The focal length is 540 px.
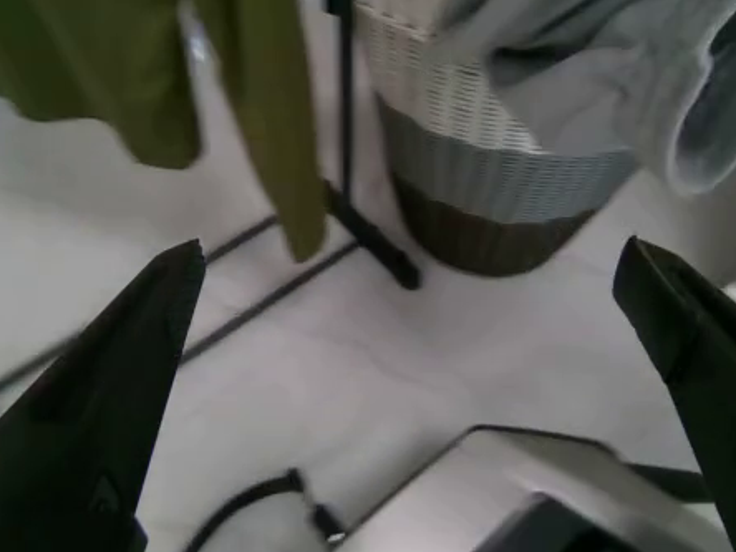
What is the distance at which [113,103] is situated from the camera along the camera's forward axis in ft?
1.660

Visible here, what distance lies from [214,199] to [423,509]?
744 mm

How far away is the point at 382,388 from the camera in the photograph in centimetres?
87.6

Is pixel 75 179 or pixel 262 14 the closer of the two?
pixel 262 14

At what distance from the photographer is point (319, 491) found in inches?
31.25

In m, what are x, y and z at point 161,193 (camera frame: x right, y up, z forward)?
(-0.412, 0.165, 1.074)

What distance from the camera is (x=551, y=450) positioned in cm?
58.2

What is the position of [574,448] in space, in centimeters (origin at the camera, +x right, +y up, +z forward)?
(22.4, -18.8, 58.7)

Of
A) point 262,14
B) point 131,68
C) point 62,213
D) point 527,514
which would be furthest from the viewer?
point 62,213

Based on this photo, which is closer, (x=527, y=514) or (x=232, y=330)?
(x=527, y=514)

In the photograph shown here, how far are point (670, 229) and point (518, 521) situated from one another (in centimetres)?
75.9

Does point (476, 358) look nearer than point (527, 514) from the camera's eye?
No

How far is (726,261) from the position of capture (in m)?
1.026

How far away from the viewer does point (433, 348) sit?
0.915 meters

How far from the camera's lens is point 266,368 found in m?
0.888

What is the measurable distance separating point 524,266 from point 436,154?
0.310 m

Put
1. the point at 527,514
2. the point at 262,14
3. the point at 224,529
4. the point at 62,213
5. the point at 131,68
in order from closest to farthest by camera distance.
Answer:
the point at 262,14 < the point at 131,68 < the point at 527,514 < the point at 224,529 < the point at 62,213

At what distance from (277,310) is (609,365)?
22.48 inches

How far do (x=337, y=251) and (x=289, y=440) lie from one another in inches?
13.87

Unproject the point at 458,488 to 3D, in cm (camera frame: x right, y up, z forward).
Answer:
(9.3, -21.8, 55.7)

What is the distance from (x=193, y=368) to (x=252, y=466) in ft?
0.622

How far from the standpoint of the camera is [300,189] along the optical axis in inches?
18.12

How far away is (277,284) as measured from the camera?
971 millimetres
